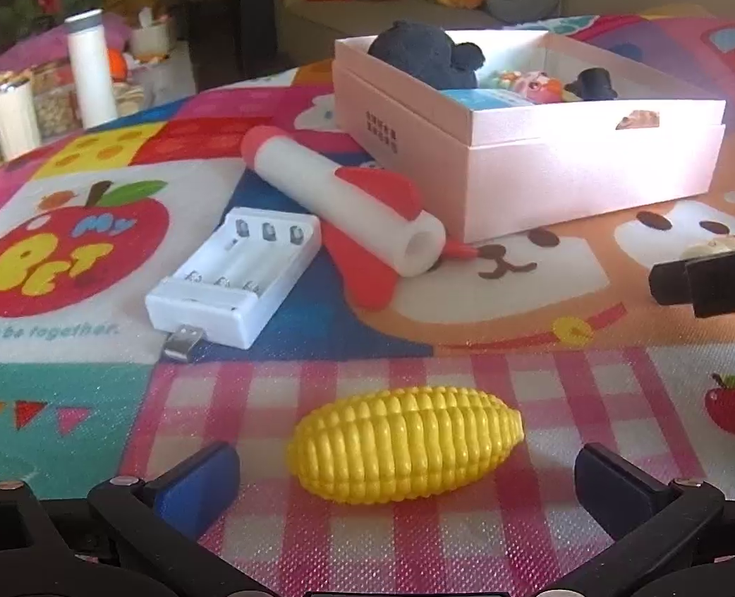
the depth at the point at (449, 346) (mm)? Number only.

193

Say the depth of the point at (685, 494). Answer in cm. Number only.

8.2

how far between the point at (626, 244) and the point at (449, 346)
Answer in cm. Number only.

12.5

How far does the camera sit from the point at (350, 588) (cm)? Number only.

12.0

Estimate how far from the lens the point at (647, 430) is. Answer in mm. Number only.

153

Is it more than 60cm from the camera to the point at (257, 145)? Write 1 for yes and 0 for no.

0

